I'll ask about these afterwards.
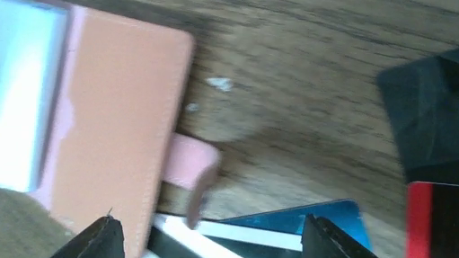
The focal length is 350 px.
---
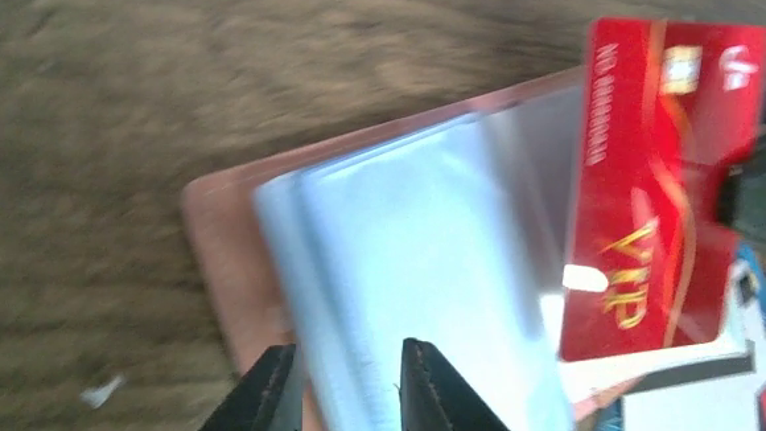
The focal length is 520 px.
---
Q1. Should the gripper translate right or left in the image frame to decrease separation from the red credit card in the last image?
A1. Right

